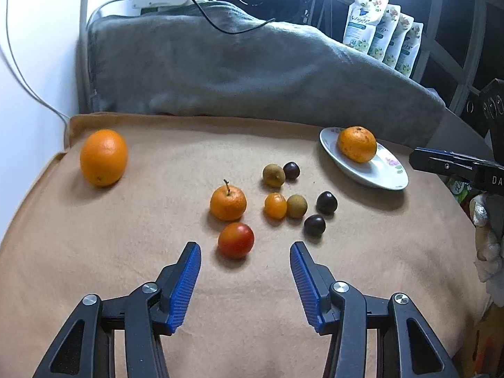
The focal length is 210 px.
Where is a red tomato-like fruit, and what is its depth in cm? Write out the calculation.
Pixel: (235, 242)
Edge pixels: (222, 254), (249, 227)
Size in pixels = sqrt((249 - 222)^2 + (254 - 227)^2) = 38 px
Physical size ≈ 3.4 cm
Distance = focal length * physical size / size in pixels = 210 * 3.4 / 38 = 18.8 cm
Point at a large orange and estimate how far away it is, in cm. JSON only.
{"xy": [103, 157], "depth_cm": 19.6}
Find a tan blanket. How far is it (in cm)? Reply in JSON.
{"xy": [245, 350], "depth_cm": 12.6}
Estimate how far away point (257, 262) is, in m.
0.187
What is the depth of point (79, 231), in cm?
16.7
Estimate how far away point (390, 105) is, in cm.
36.1
